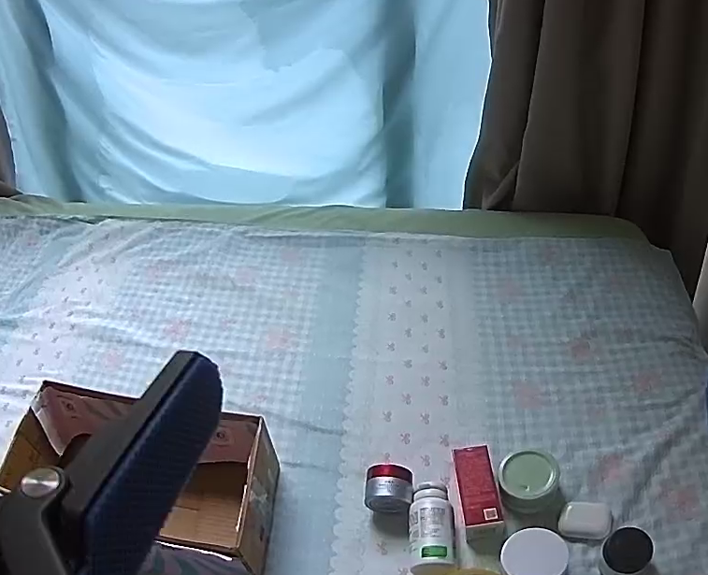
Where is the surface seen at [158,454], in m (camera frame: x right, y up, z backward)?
(-0.036, -0.031, -0.096)

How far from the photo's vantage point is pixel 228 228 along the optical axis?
1.068 meters

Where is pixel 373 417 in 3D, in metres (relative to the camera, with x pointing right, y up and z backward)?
(0.022, -0.169, -0.732)

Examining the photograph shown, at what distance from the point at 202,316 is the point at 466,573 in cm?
56.1

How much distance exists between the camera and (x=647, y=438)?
63.5cm

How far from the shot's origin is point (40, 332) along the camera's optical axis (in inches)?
34.77

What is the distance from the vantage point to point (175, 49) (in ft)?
3.810

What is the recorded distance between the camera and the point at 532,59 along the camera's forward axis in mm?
860

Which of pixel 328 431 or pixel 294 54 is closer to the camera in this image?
pixel 328 431

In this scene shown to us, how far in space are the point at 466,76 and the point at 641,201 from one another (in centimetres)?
44.7

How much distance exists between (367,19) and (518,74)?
0.362m

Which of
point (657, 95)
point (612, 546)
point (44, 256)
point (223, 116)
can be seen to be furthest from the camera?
point (223, 116)

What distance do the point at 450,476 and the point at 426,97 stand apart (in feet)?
2.663

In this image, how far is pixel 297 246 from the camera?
1016mm

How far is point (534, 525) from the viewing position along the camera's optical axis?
588 millimetres

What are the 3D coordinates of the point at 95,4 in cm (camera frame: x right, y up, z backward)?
(-63.0, 61.3, -111.5)

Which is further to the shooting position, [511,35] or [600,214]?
[600,214]

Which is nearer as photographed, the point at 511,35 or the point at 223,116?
the point at 511,35

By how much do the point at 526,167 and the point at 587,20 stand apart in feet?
0.978

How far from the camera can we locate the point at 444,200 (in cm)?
131.2

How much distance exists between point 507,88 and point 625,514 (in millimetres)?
705

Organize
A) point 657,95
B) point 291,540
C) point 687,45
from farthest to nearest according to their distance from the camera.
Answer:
point 657,95 > point 687,45 > point 291,540

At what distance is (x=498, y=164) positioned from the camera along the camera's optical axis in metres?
1.044
